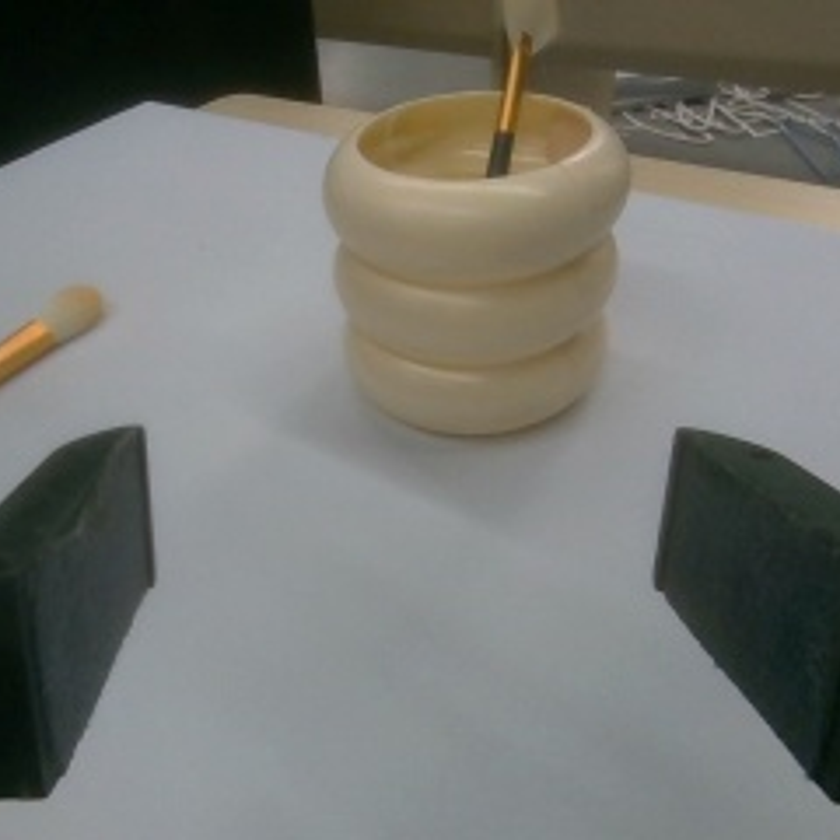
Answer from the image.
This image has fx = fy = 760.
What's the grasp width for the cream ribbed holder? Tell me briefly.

3.8 inches or so.

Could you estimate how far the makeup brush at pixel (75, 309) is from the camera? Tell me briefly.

Close to 14.6 inches.

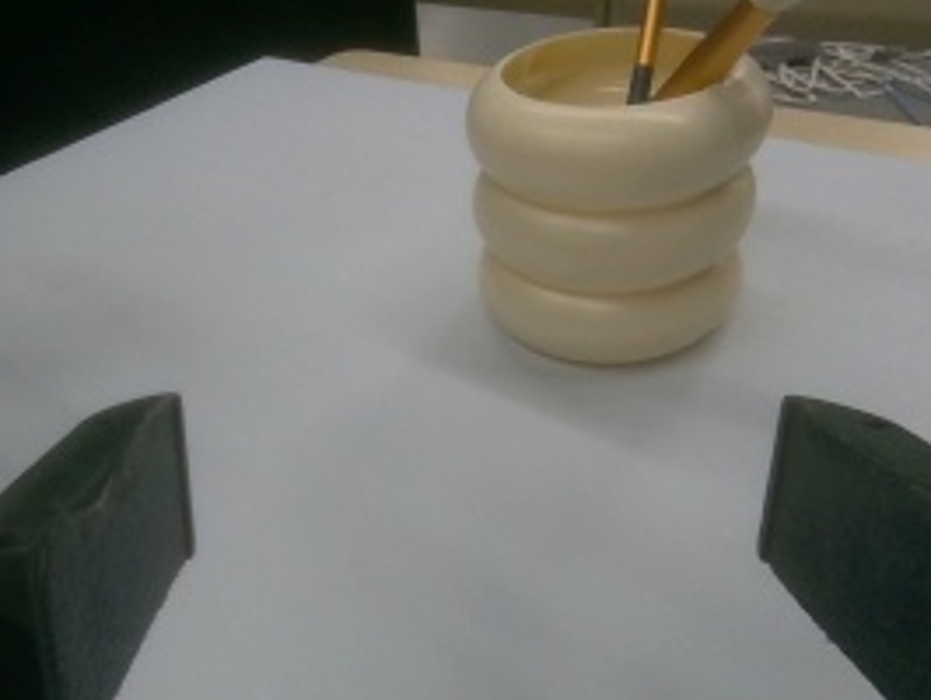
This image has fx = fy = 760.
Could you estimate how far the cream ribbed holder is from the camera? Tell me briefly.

Close to 9.6 inches.

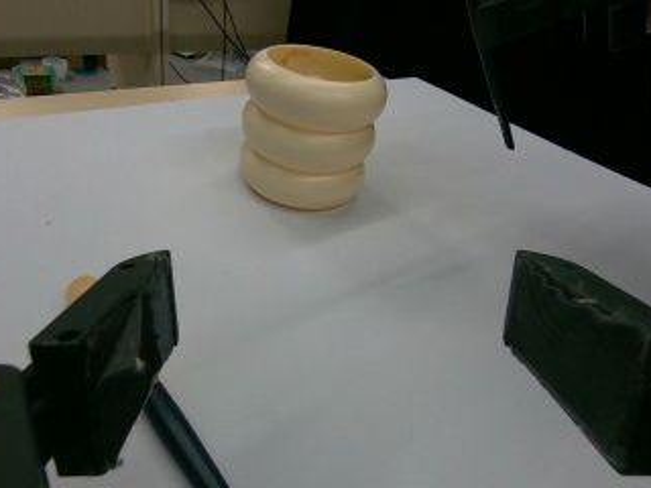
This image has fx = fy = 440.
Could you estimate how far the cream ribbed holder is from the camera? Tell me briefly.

Close to 11.2 inches.

